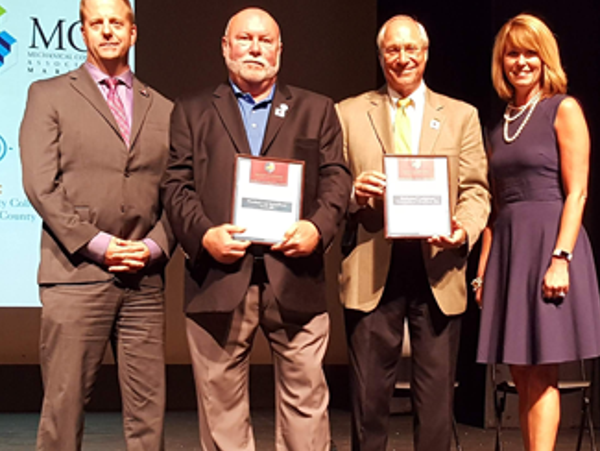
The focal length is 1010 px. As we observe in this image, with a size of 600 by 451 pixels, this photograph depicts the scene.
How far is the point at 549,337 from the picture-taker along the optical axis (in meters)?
3.03

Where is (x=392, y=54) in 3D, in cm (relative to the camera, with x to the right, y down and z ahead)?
(30, -55, 324)

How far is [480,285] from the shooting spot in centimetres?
337

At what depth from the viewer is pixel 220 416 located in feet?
9.98

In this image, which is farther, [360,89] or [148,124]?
[360,89]

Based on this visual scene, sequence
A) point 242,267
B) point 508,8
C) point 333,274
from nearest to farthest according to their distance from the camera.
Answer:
1. point 242,267
2. point 508,8
3. point 333,274

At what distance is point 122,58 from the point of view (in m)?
3.21

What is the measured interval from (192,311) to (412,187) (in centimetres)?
76

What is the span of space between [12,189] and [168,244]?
150 inches

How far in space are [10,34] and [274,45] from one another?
401cm

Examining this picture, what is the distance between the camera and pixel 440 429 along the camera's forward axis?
3212 mm

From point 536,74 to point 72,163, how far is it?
1465mm

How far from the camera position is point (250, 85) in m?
3.14

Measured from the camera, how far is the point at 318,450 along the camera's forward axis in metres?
3.06

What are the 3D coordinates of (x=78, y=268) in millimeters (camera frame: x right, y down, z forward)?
(-653, 129, 3037)

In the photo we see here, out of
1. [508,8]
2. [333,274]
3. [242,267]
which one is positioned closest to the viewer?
[242,267]

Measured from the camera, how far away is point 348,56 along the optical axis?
7.43 meters

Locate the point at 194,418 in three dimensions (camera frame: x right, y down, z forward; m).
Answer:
(-0.69, 1.26, 6.67)

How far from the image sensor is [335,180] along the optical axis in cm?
312

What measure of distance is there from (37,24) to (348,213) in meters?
4.03

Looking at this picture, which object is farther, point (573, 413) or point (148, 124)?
point (573, 413)

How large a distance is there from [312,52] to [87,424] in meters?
3.04

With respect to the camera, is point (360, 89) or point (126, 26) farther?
point (360, 89)
